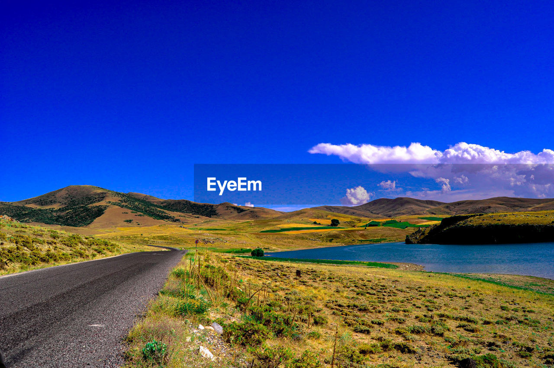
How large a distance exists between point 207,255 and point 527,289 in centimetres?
3480

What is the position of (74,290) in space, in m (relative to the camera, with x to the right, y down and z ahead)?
(-9.02, 4.74, 11.45)

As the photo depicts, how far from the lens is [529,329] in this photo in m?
14.7

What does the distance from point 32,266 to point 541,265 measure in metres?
69.9

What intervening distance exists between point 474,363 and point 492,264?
54.1 meters

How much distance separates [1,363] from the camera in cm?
222

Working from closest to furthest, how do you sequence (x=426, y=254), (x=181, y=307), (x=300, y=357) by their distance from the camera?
(x=300, y=357), (x=181, y=307), (x=426, y=254)

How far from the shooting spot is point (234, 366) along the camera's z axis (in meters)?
6.68

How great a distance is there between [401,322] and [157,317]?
557 inches

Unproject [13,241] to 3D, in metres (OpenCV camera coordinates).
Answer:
(-21.61, 4.71, 21.08)

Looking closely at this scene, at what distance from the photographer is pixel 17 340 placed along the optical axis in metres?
6.20

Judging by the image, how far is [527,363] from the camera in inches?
413

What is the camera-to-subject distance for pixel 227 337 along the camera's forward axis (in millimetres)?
8305

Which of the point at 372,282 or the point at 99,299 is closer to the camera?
the point at 99,299

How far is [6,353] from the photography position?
5551 mm

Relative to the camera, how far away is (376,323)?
15.0 metres

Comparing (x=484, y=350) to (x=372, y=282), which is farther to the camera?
(x=372, y=282)

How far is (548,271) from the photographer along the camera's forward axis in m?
40.3

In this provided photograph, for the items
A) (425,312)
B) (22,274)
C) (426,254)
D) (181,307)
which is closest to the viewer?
(181,307)

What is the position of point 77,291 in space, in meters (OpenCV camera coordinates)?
(-8.72, 4.70, 11.23)

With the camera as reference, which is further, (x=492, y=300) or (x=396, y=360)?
(x=492, y=300)

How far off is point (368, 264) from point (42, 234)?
2135 inches

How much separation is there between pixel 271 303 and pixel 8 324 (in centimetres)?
1153
